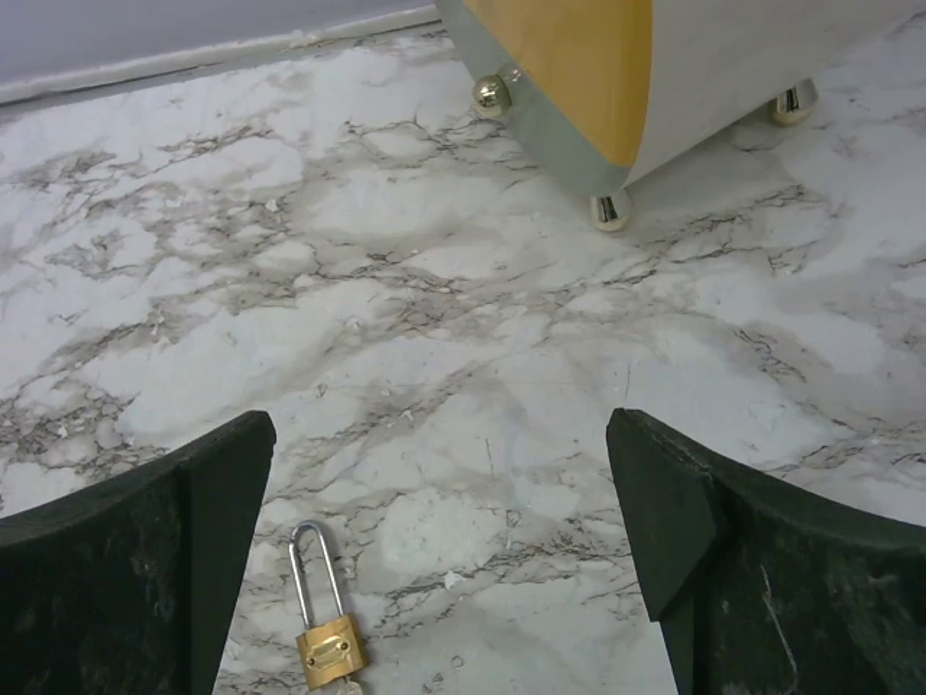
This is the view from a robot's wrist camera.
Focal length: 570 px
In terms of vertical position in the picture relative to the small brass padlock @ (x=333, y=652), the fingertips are further up.
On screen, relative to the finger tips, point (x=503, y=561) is lower.
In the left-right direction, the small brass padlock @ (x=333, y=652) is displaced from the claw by 5.8 centimetres to the left.
